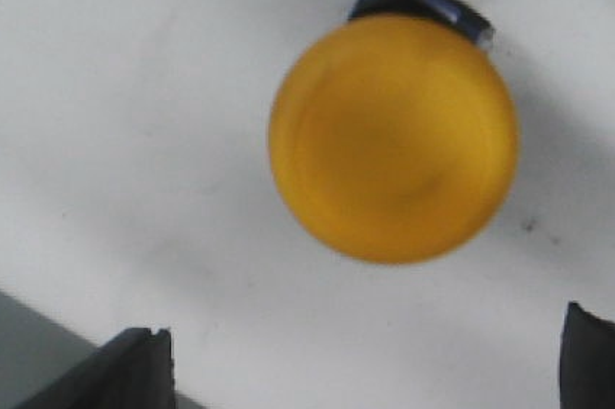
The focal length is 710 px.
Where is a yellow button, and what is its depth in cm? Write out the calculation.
Location: (395, 131)
Opposite edges: (282, 84), (504, 195)
Size in pixels = sqrt((504 - 282)**2 + (195 - 84)**2) = 248 px
Physical size ~ 3.7 cm
Distance = focal length * physical size / size in pixels = 710 * 3.7 / 248 = 10.6 cm
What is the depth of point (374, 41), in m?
0.101
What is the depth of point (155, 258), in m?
0.200
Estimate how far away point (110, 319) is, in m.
0.208
